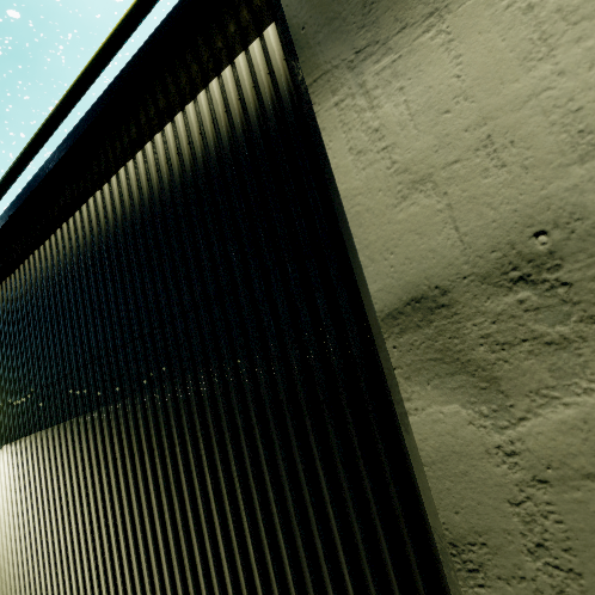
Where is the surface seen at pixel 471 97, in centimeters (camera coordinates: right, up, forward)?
(40, 45, 85)

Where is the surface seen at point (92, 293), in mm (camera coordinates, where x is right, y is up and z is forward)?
(-1144, 20, 2257)

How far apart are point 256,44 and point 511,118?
117 centimetres

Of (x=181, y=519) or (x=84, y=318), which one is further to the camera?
(x=84, y=318)

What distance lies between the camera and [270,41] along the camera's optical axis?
4.97 ft

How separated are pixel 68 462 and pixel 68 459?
2 centimetres

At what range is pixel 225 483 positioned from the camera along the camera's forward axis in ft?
5.13

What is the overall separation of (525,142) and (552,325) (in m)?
0.39

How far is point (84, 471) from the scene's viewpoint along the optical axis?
2237 mm

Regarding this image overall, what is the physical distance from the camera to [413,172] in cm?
92

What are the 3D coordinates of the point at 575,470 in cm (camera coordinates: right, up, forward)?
(54, -33, 69)

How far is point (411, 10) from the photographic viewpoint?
0.94m

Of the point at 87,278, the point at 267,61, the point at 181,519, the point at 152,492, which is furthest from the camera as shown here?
the point at 87,278

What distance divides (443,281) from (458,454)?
1.29ft

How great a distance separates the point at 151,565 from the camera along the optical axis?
184 cm

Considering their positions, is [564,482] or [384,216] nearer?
[564,482]

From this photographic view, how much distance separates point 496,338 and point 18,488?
10.8 feet

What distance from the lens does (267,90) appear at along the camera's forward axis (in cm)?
152

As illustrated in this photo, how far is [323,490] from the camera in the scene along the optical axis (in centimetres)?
128

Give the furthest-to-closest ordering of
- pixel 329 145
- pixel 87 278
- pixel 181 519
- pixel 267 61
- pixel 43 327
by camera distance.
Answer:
1. pixel 43 327
2. pixel 87 278
3. pixel 181 519
4. pixel 267 61
5. pixel 329 145

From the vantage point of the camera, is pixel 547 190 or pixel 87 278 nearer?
pixel 547 190

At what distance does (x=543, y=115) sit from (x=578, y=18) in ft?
0.62

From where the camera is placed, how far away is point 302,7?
1.15 meters
